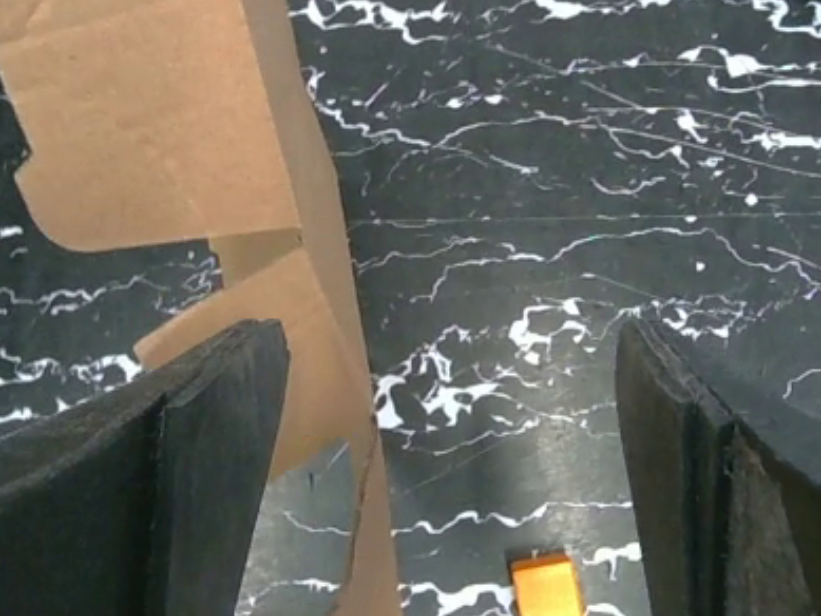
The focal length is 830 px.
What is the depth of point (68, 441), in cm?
8.5
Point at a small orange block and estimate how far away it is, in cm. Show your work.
Pixel: (547, 593)
Edges: (518, 599), (580, 586)
Apparent span = √((580 - 518)² + (599 - 586)²) = 63 px
True span ≈ 2.9 cm
Distance from the camera = focal length · true span / apparent span = 830 · 2.9 / 63 = 38.2 cm
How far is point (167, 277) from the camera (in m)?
0.444
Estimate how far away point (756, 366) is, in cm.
43.9
